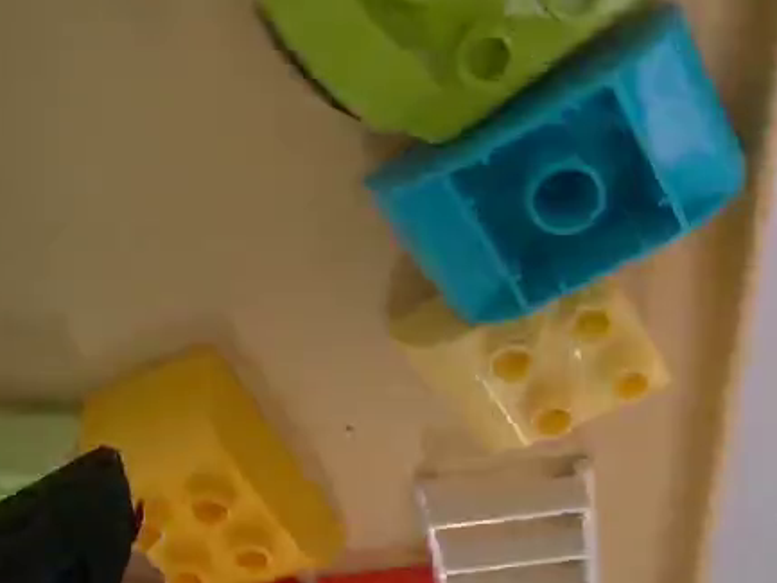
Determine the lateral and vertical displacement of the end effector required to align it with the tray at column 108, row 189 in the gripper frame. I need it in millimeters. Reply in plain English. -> The sideways and vertical offset from the gripper's axis to the tray at column 108, row 189 is 69 millimeters to the left and 20 millimeters up.
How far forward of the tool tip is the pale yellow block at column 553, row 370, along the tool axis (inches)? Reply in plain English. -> Along the gripper's pointing direction, the pale yellow block at column 553, row 370 lies ahead of the fingertips by 1.5 inches.
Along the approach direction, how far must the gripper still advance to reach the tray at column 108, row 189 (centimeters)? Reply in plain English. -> For the fingertips to be even with the tray at column 108, row 189, the arm must advance 5.5 centimeters.
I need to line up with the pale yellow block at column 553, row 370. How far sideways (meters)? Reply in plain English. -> The off-center distance of the pale yellow block at column 553, row 370 from the gripper centerline is 0.017 meters to the right.
